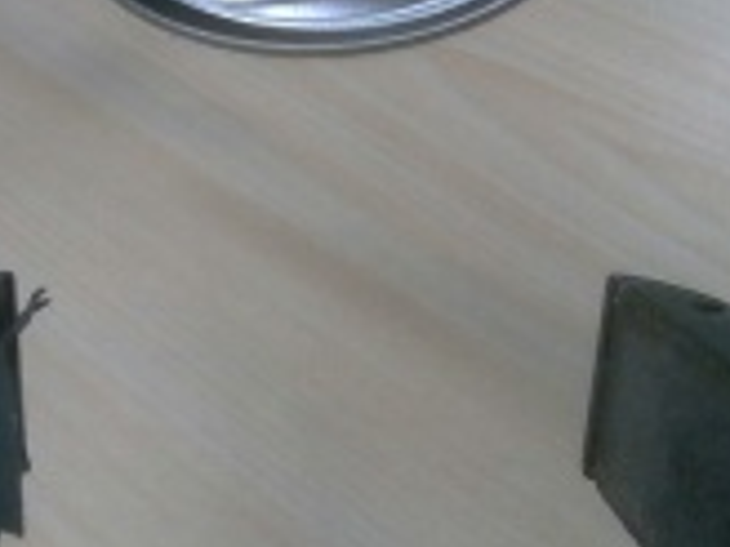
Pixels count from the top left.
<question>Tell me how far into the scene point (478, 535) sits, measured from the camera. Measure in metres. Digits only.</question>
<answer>0.171</answer>
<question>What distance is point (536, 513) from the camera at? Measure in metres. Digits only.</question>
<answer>0.174</answer>
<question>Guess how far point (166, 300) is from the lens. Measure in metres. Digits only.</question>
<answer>0.197</answer>
